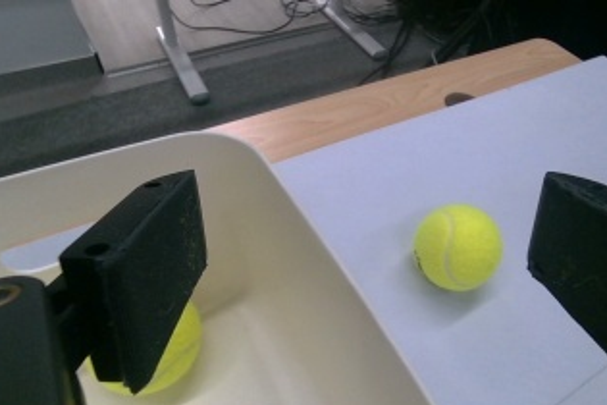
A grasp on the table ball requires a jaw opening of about 6.3 centimetres.
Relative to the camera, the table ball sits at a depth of 29.5 centimetres.
